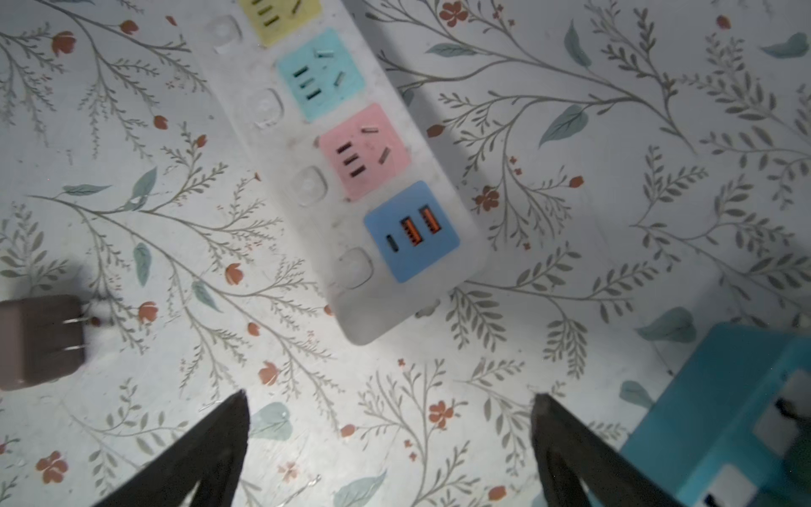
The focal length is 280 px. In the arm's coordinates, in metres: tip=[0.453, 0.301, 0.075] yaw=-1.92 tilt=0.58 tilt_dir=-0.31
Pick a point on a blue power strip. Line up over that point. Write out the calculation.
Blue power strip: pixel (409, 226)
Going straight down, the gripper lands at: (390, 358)
Gap right in the picture ~ 0.010 m
Gap up in the picture ~ 0.063 m
Picture right, in the arm's axes = (cos(yaw), sin(yaw)) = (cos(-1.92), sin(-1.92)) = (-0.342, -0.940)
Picture up, in the arm's axes = (-sin(yaw), cos(yaw)) = (0.940, -0.342)
Move = gap right * picture right + gap up * picture up = 0.010 * (-0.342, -0.940) + 0.063 * (0.940, -0.342) = (0.056, -0.031) m
Goal = tip + move = (0.453, 0.301) + (0.056, -0.031) = (0.509, 0.270) m
Distance to move = sqrt(0.056**2 + (-0.031)**2) = 0.064 m
Lined up before moving (within 0.02 m)? 0.064 >= 0.02, so no
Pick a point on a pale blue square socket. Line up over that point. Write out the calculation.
Pale blue square socket: pixel (322, 76)
Going straight down, the gripper lands at: (390, 358)
Gap right in the picture ~ -0.031 m
Gap up in the picture ~ 0.131 m
Picture right, in the arm's axes = (cos(yaw), sin(yaw)) = (cos(-1.92), sin(-1.92)) = (-0.342, -0.940)
Picture up, in the arm's axes = (-sin(yaw), cos(yaw)) = (0.940, -0.342)
Move = gap right * picture right + gap up * picture up = -0.031 * (-0.342, -0.940) + 0.131 * (0.940, -0.342) = (0.134, -0.016) m
Goal = tip + move = (0.453, 0.301) + (0.134, -0.016) = (0.587, 0.285) m
Distance to move = sqrt(0.134**2 + (-0.016)**2) = 0.135 m
Lined up before moving (within 0.02 m)? 0.135 >= 0.02, so no
